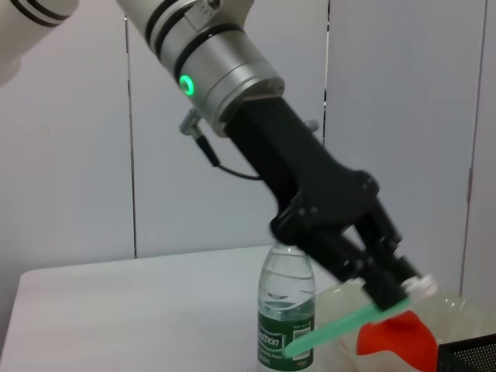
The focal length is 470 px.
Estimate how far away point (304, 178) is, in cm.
30.4
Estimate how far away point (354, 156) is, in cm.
91.5
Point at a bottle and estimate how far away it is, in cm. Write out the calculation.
Location: (287, 284)
Opposite edges: (258, 307), (314, 308)
Size in the image = √((314 − 258)² + (308 − 307)²) = 56 px
Actual size ≈ 5.7 cm
Distance = focal length × actual size / size in the image = 470 × 5.7 / 56 = 47.8 cm
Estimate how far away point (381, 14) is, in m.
0.82
